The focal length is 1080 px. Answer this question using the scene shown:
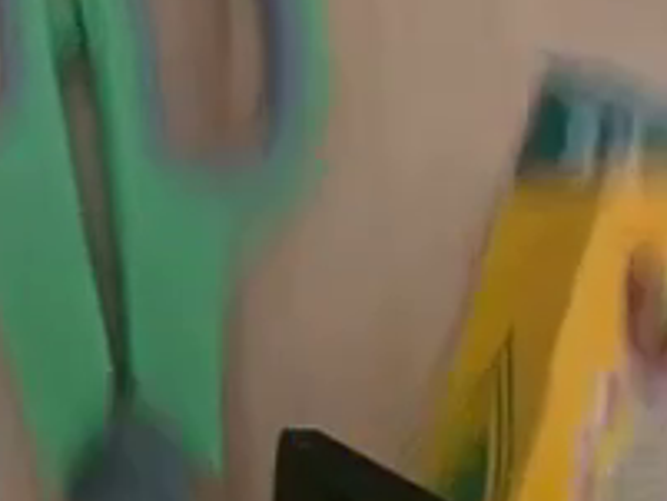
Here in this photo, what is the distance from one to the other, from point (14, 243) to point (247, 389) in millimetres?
37

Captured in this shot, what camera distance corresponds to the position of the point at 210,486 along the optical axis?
0.143 meters

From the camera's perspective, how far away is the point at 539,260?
14.5cm

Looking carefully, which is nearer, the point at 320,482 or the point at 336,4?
the point at 320,482

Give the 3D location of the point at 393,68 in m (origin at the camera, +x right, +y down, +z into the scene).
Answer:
(0.007, -0.025, 0.157)

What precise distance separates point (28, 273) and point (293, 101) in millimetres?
43

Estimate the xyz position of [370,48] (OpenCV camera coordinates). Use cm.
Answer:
(0.4, -2.8, 15.6)

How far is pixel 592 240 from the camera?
0.445ft

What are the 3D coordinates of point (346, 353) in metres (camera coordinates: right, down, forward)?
(0.001, 0.014, 0.151)

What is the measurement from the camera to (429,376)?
0.506ft

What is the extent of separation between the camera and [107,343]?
5.44 inches

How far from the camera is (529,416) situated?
13.6 centimetres

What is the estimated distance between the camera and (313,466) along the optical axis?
0.098m

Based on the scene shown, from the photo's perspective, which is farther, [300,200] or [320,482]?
[300,200]

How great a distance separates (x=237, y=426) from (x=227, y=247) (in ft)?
0.079

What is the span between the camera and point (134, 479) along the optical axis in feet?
0.444

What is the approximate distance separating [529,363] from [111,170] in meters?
0.057

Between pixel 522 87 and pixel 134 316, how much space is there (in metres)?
0.064

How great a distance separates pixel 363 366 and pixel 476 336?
15mm

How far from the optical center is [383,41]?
6.18 inches
